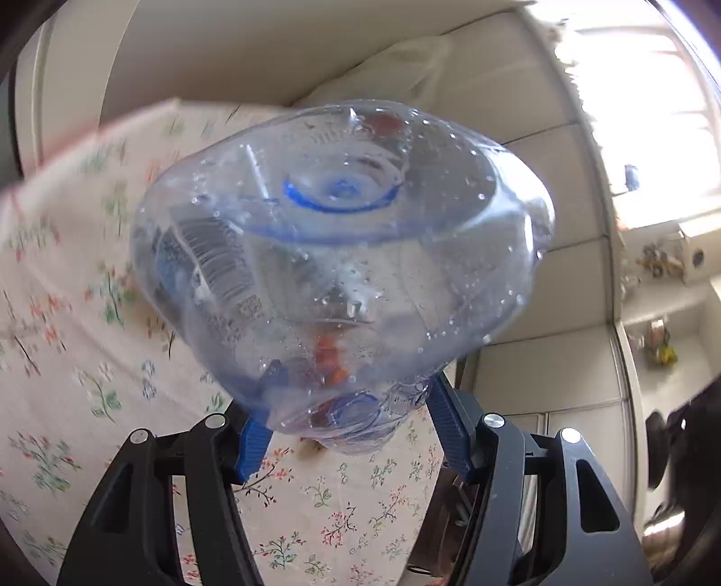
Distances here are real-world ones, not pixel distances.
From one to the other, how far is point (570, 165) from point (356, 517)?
0.984 m

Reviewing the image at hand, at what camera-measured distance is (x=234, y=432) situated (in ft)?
0.237

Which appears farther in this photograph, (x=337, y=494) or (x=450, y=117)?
(x=450, y=117)

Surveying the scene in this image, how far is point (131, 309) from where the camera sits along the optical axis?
131 mm

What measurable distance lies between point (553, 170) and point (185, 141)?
919 millimetres

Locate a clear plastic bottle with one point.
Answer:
[343,253]

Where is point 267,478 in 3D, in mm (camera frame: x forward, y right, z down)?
(170, -66, 136)

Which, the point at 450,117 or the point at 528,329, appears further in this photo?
the point at 528,329

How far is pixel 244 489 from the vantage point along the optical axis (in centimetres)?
15.4

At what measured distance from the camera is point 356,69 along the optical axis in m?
0.541

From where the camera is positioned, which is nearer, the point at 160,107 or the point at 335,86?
the point at 160,107

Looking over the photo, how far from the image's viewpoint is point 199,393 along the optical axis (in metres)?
0.154

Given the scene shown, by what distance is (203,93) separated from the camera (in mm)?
347

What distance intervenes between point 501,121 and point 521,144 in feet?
0.302

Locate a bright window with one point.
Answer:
(649, 113)

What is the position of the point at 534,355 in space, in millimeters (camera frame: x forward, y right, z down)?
(952, 736, 234)

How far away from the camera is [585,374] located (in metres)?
0.713

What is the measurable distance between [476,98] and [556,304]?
0.799 m

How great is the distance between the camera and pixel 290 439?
19.5 centimetres
